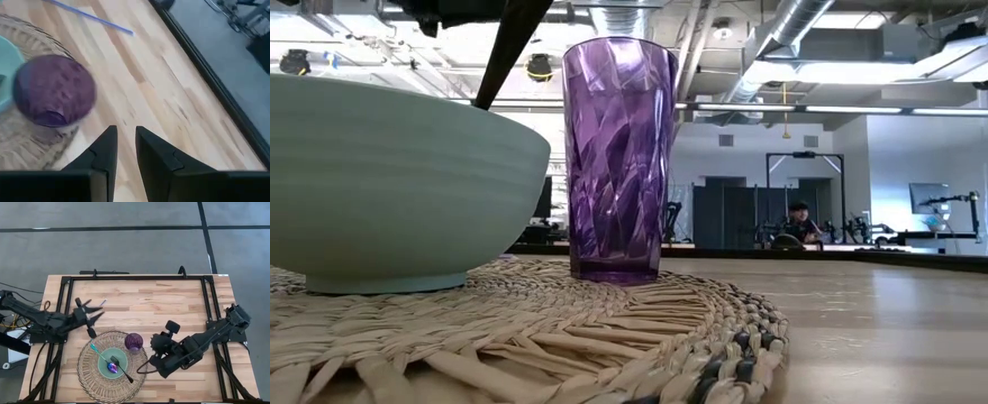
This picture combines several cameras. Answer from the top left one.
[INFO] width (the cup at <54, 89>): 8.9 centimetres
